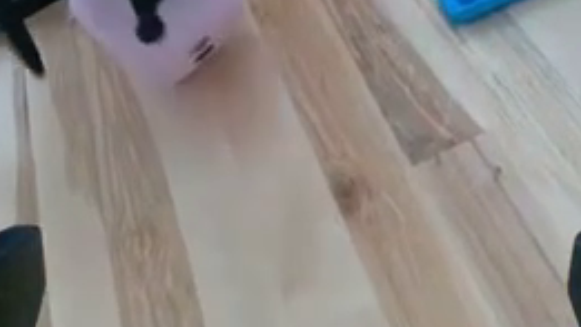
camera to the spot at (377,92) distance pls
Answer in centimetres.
41.2 centimetres.
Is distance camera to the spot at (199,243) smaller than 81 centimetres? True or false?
True.
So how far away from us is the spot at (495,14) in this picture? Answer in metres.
0.410 metres.
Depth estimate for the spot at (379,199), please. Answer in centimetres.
37.7 centimetres.
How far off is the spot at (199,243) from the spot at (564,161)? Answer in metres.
0.193 metres.
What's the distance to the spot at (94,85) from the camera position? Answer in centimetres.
50.1 centimetres.
